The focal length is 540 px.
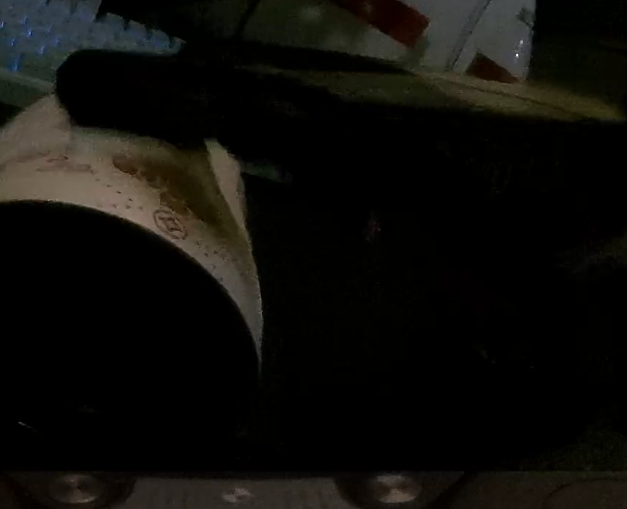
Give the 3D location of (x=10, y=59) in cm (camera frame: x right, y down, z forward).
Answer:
(-16.4, -10.5, 24.8)

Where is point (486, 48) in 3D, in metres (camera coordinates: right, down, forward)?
(0.241, -0.268, 0.668)

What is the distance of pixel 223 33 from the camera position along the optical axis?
60.0 centimetres

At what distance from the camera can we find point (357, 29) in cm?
67.6

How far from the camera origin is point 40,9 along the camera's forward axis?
30.5 cm

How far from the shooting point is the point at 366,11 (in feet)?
1.961

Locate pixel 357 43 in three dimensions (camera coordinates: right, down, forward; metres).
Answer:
(0.065, -0.281, 0.691)

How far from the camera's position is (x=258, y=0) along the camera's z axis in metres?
0.589

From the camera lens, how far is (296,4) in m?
0.618

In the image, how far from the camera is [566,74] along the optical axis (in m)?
0.164

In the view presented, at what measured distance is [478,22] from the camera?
750mm

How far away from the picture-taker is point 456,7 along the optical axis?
0.717 m
